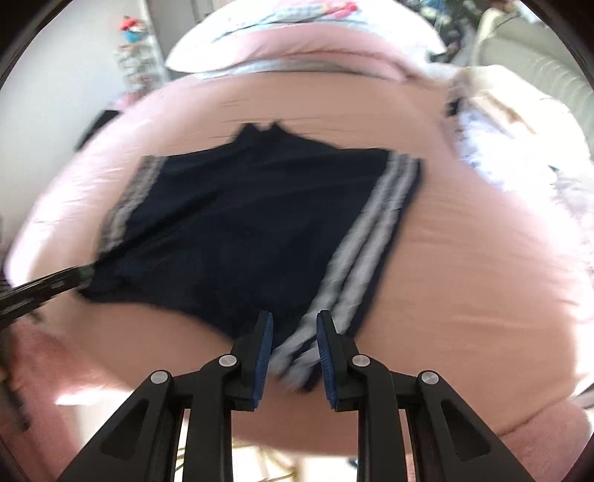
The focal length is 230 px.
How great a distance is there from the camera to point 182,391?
63mm

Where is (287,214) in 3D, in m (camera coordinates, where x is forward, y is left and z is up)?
(0.205, 0.009, 0.039)

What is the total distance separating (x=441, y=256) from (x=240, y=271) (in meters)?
0.172

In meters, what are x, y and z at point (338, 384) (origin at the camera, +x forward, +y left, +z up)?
(0.071, -0.014, -0.045)

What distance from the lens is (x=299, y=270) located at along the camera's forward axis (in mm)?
178

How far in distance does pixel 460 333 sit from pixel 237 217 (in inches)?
8.64

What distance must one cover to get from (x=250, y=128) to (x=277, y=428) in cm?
36.4

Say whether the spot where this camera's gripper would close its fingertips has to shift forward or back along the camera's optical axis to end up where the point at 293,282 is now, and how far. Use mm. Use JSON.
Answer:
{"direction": "forward", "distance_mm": 44}

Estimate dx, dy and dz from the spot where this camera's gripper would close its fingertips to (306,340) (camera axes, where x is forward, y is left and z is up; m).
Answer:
(0.021, -0.005, -0.020)

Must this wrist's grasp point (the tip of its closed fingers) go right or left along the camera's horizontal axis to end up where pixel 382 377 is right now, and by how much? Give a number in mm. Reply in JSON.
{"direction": "right", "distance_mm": 28}

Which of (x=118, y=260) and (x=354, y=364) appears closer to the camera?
(x=354, y=364)

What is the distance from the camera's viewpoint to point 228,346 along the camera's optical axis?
0.515 ft

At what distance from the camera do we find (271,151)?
261 millimetres

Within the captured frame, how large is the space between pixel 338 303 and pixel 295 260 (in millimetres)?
48

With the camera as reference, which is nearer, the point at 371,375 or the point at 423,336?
the point at 371,375

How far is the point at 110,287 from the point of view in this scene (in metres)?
0.185

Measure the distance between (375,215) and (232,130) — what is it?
0.255 m

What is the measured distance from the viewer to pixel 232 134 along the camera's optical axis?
299 millimetres

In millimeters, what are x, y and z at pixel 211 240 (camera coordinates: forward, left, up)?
(199, 78, 15)

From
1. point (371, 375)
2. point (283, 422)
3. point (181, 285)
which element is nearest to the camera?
point (371, 375)

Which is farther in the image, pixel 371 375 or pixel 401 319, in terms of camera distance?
pixel 401 319

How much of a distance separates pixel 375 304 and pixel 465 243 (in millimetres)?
114

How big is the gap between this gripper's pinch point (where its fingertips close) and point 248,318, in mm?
50

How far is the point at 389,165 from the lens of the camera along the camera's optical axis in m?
0.230

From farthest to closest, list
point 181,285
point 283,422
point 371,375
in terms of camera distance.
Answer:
point 181,285, point 283,422, point 371,375

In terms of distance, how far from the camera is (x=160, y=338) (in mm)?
163

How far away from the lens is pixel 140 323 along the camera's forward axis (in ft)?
0.557
